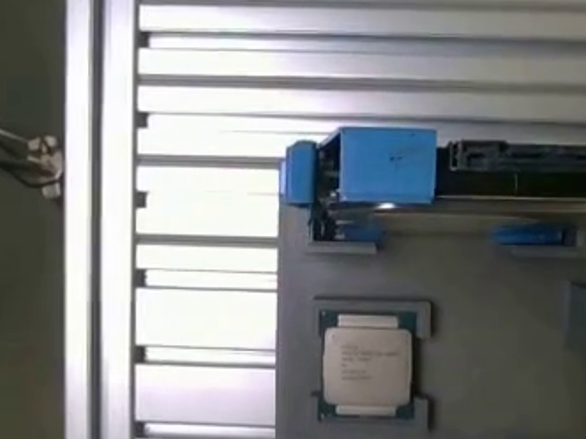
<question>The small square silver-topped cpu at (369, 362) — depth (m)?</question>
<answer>0.334 m</answer>
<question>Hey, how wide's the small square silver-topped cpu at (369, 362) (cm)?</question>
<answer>4.2 cm</answer>
